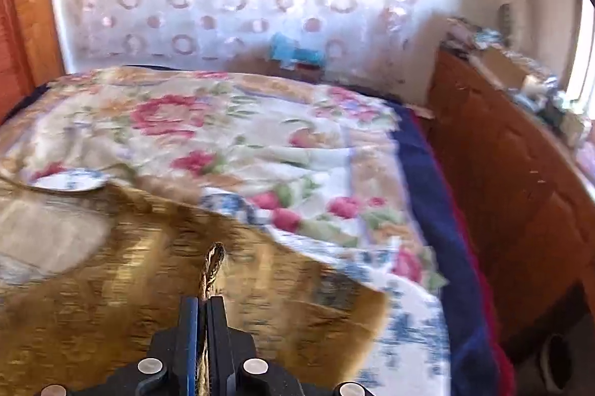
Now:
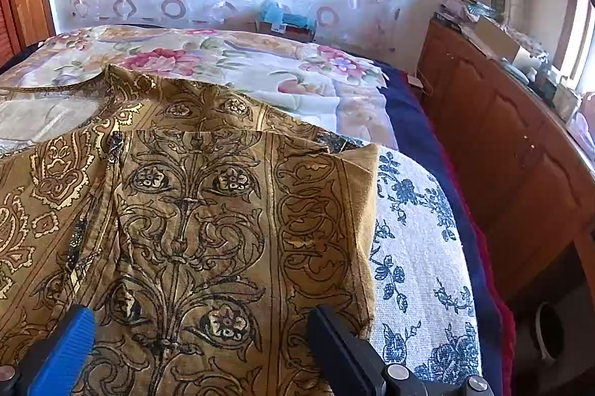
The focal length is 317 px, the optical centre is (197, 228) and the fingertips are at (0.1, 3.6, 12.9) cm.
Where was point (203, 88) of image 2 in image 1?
[208, 219]
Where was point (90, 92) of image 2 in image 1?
[95, 202]
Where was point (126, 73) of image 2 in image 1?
[129, 192]
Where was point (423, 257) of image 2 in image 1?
out of view
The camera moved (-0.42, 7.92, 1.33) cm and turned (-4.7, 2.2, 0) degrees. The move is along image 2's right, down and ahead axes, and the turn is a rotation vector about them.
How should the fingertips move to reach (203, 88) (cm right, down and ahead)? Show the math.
In image 1: (208, 219)
Lens distortion: too large to triangulate
Estimated depth ≈ 21.9 cm
Right of the camera ≈ 0.4 cm
Down from the camera ≈ -10.4 cm
From the fingertips = (right, down, depth) - fingertips = (0.4, -10.4, 21.9) - (0.1, 3.6, 12.9) = (0.3, -14.0, 9.0) cm
Is that point where the fingertips would close? no
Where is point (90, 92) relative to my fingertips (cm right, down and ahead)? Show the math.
In image 1: (95, 202)
Lens distortion: too large to triangulate
Estimated depth ≈ 24.7 cm
Right of the camera ≈ -9.4 cm
Down from the camera ≈ -11.9 cm
From the fingertips = (right, down, depth) - fingertips = (-9.4, -11.9, 24.7) - (0.1, 3.6, 12.9) = (-9.5, -15.5, 11.8) cm
Is that point where the fingertips would close? no
